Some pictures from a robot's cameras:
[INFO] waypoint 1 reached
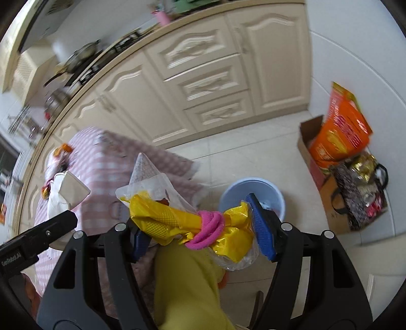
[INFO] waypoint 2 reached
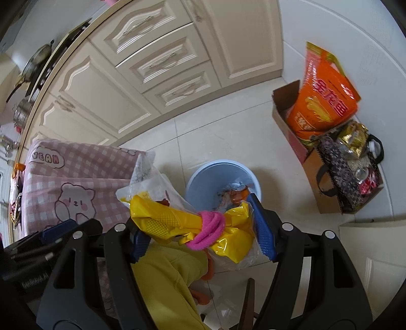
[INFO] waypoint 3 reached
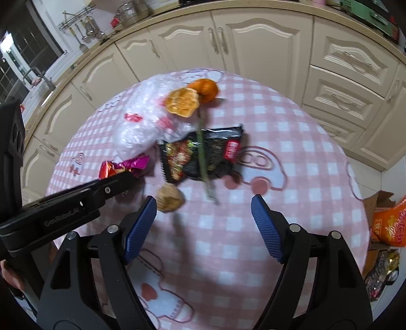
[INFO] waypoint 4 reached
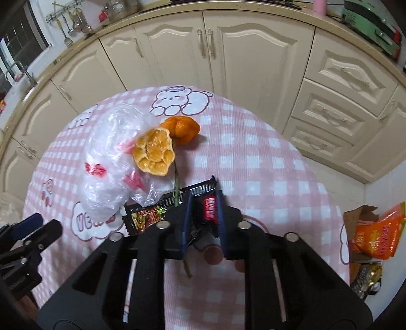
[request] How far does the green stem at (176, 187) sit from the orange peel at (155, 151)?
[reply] 0.033 metres
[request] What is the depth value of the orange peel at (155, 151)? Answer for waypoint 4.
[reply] 0.115 metres
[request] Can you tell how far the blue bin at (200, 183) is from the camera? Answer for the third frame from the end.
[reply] 0.566 metres
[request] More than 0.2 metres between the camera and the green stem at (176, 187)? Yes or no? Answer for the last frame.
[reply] no
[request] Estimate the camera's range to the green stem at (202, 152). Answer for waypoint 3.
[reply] 0.141 metres
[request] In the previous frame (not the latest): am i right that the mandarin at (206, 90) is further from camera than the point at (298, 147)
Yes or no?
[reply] yes
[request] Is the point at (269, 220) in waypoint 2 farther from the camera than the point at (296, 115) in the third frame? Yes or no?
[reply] no
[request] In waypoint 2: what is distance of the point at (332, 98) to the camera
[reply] 0.387 metres
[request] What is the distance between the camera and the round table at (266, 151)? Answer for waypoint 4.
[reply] 0.140 metres
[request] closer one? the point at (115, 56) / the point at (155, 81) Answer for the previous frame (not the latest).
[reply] the point at (155, 81)
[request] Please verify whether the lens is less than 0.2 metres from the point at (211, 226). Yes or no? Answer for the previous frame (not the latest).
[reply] yes
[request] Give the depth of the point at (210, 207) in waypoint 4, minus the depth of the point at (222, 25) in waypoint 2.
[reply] -0.393 metres
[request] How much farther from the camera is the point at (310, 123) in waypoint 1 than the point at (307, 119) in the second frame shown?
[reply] 0.163 metres
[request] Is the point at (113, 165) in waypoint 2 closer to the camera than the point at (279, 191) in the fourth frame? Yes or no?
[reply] no
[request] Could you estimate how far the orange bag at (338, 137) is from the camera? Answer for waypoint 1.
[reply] 0.489 metres
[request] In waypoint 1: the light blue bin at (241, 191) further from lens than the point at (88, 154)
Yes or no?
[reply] yes
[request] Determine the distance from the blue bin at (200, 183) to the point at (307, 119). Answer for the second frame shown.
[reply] 0.493 metres
